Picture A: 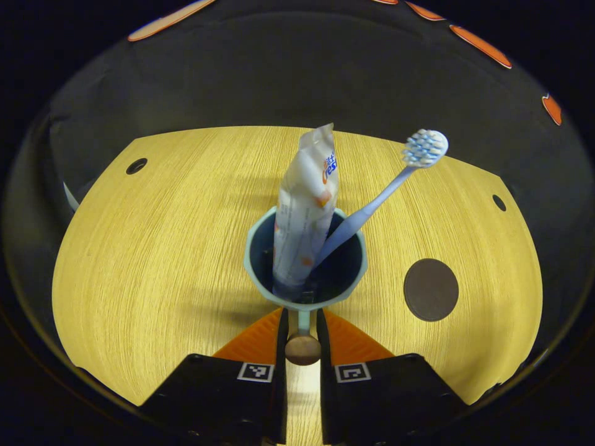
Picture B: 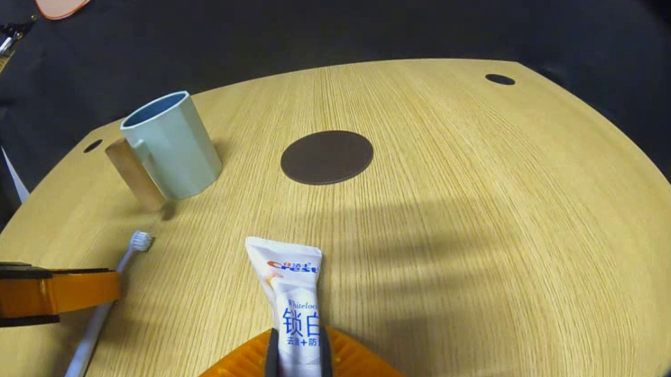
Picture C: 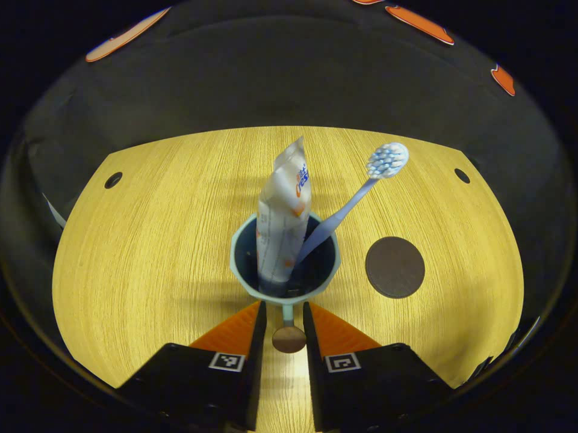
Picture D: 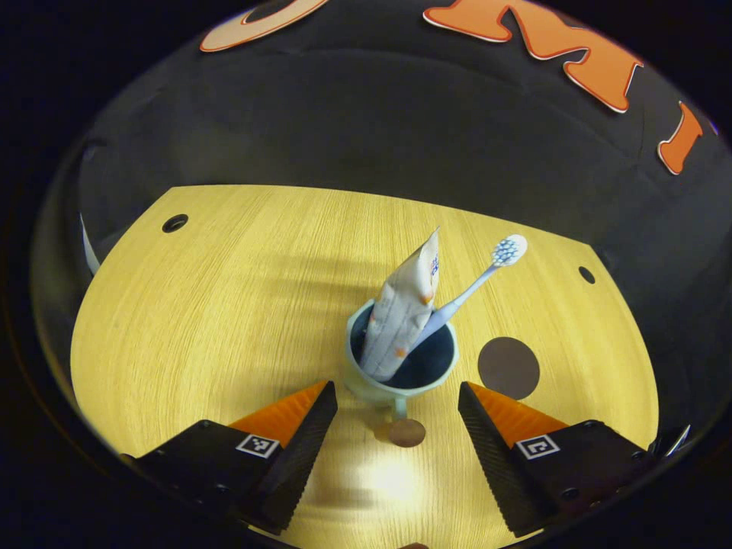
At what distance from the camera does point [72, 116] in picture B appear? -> About 49.5 cm
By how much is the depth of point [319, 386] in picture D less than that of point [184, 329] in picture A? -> 5.0 cm
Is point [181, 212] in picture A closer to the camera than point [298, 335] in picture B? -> No
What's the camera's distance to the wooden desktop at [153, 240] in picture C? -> About 26.3 cm
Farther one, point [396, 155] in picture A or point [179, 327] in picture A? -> Point [396, 155] in picture A
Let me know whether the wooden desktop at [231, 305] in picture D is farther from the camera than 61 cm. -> No
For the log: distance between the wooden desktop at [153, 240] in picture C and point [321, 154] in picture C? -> About 37.7 cm
